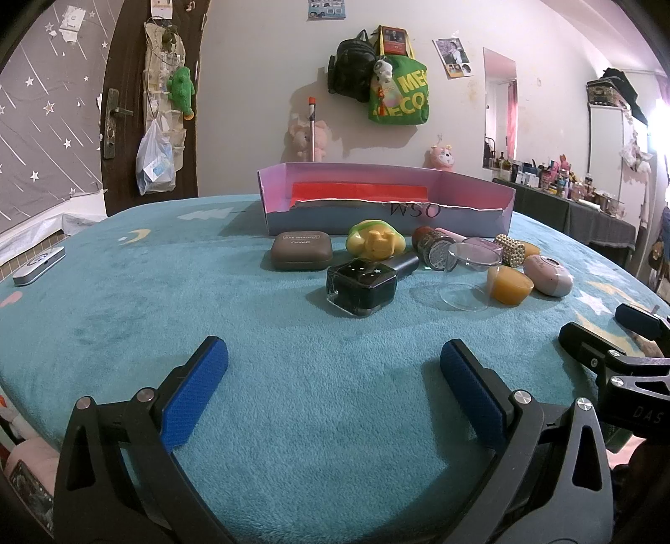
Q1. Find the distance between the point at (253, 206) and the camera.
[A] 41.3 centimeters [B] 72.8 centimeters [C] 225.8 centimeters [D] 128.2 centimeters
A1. A

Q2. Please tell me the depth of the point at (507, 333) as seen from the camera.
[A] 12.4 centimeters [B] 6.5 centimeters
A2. A

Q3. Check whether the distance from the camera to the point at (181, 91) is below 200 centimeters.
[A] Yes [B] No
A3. A

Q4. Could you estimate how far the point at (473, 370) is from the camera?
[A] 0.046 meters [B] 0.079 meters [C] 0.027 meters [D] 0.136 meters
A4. B

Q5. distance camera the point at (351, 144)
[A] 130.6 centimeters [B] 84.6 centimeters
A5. A

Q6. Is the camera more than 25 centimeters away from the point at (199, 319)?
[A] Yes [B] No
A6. B

